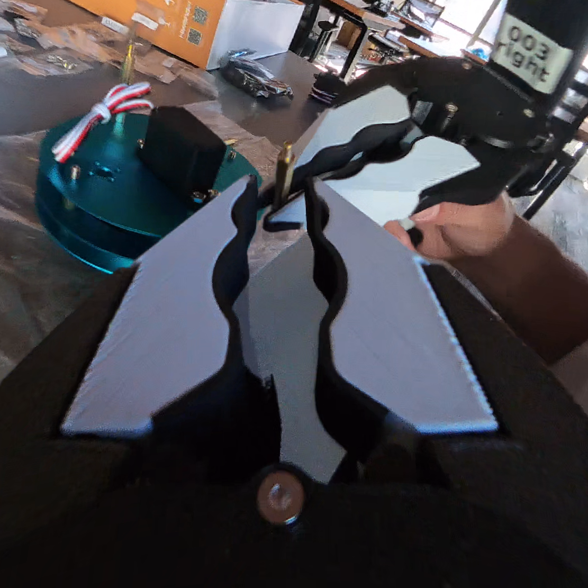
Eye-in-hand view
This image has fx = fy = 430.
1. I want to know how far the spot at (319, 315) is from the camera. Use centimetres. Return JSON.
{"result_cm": 26.0}
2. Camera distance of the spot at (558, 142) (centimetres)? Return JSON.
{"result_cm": 191.5}
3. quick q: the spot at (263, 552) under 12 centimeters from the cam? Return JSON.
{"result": true}
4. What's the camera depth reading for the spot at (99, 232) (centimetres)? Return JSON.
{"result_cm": 18.4}
